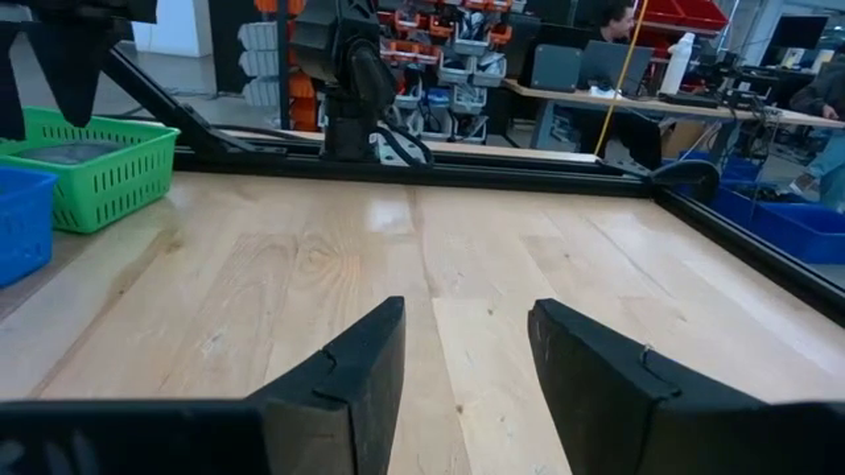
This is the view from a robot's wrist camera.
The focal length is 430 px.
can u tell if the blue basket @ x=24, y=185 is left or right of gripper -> left
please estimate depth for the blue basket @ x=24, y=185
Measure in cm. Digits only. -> 26.1
